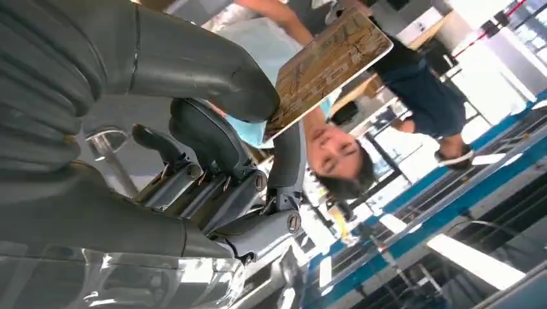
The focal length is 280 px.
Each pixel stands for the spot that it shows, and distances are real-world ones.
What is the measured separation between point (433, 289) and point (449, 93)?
135.1 cm

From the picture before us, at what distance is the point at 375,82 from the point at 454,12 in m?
0.85

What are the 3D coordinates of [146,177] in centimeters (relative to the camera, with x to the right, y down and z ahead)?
(-140.7, 23.6, 308.0)

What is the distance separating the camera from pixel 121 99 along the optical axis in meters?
1.86

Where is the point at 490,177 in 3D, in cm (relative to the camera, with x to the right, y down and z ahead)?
(313.9, 29.9, 400.0)

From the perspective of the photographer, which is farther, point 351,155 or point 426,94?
point 426,94

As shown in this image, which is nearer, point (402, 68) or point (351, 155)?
point (351, 155)

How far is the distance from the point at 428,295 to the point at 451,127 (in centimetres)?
114.6

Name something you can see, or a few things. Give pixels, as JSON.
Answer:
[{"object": "card", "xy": [322, 68]}]

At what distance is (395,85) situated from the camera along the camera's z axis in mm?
2123

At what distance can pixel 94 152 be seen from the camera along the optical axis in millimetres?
2021

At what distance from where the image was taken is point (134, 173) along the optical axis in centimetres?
283.6

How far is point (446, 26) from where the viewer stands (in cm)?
254.3

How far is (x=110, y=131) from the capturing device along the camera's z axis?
198.9 centimetres

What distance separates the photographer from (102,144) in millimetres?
2004

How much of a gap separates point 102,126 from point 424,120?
90.10 inches

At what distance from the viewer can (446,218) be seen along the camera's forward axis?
404.8 centimetres
